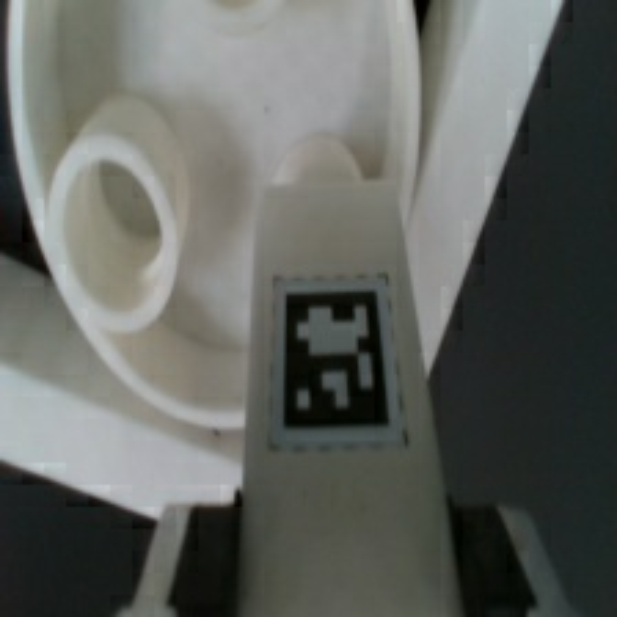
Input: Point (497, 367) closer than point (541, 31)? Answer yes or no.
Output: no
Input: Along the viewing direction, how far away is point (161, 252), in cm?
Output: about 13.0 cm
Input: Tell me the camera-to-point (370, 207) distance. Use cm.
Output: about 9.9 cm
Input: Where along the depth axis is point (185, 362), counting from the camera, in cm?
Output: about 14.4 cm
